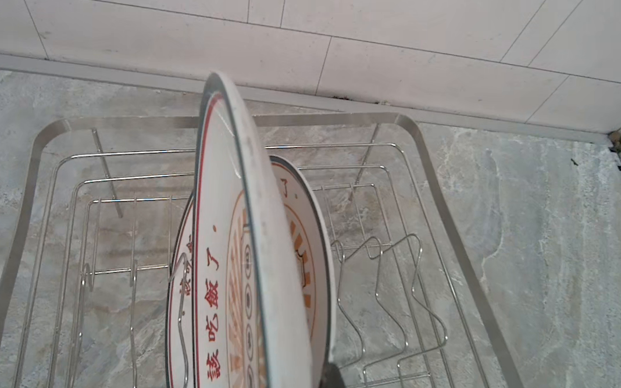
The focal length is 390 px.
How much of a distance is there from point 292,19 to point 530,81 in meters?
0.322

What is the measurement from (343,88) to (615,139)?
41.7cm

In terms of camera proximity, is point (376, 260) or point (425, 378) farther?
point (376, 260)

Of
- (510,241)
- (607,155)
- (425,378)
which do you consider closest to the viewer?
(425,378)

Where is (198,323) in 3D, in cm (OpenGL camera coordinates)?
(-5.6, -6.0, -19.8)

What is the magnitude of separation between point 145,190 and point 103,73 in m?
0.164

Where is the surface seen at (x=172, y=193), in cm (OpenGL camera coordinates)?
(-14.1, 0.1, -39.0)

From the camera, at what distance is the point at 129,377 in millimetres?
316

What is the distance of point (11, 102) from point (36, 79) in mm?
36

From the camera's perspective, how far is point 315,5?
0.412 metres

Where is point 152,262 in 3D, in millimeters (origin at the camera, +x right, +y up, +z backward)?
(-145, -57, -358)

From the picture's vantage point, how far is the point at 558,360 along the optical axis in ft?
1.311

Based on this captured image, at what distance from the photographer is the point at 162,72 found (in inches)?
19.03

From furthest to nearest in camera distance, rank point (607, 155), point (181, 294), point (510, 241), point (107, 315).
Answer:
point (607, 155)
point (510, 241)
point (107, 315)
point (181, 294)

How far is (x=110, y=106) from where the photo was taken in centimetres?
42.1

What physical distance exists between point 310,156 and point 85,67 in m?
0.286

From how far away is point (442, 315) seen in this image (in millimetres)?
395

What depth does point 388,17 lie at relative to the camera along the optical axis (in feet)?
1.401

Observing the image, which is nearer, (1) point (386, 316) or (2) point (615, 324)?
(1) point (386, 316)

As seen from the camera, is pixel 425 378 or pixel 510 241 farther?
pixel 510 241

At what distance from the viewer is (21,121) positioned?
1.286 ft

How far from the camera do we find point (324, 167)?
1.454 feet

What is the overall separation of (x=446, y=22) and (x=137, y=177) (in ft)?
1.202
